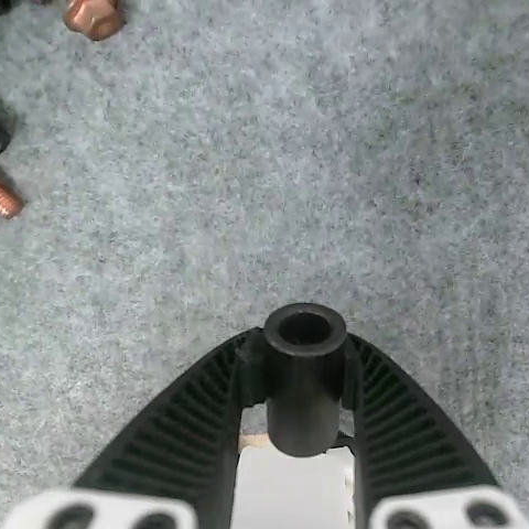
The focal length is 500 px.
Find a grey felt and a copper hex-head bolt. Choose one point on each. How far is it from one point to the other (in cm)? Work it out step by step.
Grey felt: pixel (443, 170), depth: about 20.1 cm
Copper hex-head bolt: pixel (97, 19), depth: about 17.2 cm
Offset in the image plane: about 13.4 cm
Depth offset = 20.1 - 17.2 = 2.9 cm
Distance = sqrt(offset in the image plane^2 + depth offset^2) = sqrt(13.4^2 + 2.9^2) = 13.7 cm
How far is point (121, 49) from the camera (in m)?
0.188
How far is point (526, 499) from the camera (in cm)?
23.4
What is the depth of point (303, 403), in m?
0.122
